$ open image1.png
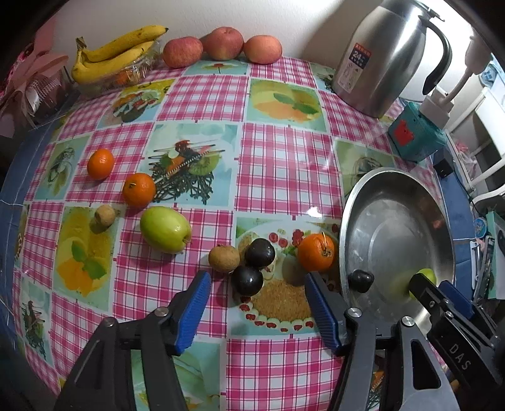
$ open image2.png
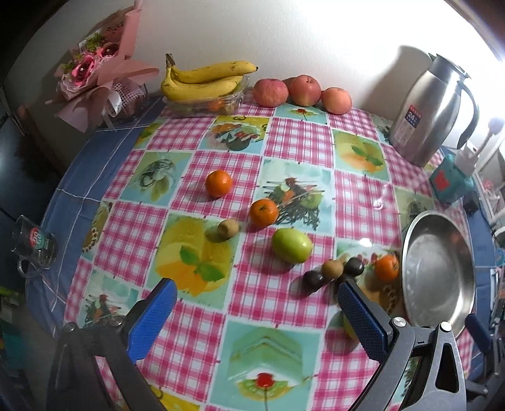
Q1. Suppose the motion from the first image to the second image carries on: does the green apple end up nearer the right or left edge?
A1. right

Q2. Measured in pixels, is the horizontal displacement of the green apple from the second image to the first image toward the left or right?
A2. left

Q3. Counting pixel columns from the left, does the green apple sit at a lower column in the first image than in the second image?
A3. yes

